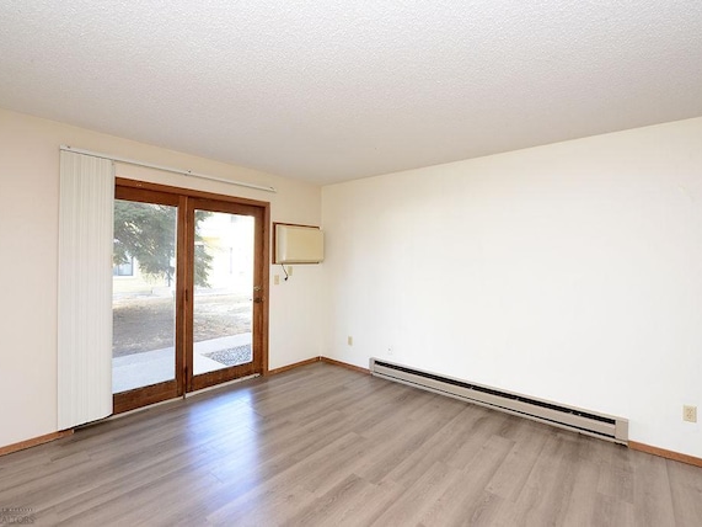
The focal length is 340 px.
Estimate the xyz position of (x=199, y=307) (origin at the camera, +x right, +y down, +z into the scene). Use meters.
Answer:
(-1.64, 0.48, 3.68)

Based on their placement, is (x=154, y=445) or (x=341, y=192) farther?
(x=341, y=192)

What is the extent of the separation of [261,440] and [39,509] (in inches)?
51.5

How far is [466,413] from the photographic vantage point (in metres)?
3.22

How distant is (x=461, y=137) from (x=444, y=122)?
38 centimetres

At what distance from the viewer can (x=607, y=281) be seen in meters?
2.74

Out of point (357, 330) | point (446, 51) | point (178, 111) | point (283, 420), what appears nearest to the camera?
point (446, 51)

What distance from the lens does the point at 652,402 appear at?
256cm

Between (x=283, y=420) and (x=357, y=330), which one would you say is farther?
(x=357, y=330)

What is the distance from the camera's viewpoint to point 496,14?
1436 millimetres

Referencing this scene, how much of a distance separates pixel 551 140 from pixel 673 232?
1.15 m

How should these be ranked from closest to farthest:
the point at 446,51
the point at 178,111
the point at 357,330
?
the point at 446,51 → the point at 178,111 → the point at 357,330

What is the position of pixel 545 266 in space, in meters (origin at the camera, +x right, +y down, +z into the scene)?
(1.78, 0.03, 3.05)

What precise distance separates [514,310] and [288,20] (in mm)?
2960

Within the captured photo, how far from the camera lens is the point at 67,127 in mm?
2746

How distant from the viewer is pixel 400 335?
4.09 meters

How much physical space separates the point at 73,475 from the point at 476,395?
3.31 metres

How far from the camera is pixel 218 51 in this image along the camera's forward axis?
173 cm

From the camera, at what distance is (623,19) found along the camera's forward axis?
1.45 metres

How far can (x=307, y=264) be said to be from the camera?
15.5 feet

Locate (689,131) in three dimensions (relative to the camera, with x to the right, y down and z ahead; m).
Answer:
(2.47, -0.96, 2.42)

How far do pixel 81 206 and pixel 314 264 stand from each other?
267 centimetres

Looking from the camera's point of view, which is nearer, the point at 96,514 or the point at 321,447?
the point at 96,514
